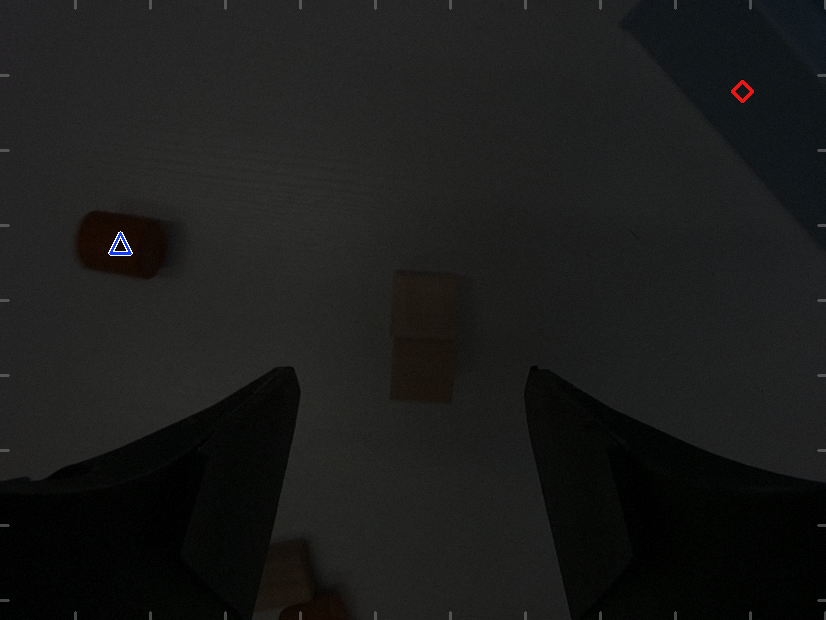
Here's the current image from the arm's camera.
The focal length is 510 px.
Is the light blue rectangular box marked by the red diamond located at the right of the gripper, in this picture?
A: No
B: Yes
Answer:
B
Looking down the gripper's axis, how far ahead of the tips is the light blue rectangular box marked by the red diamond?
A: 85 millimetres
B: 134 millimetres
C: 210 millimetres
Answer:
B
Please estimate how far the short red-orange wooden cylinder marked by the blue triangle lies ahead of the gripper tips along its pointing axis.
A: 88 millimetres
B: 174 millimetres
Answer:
A
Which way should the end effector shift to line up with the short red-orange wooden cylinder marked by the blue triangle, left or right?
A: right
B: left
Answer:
B
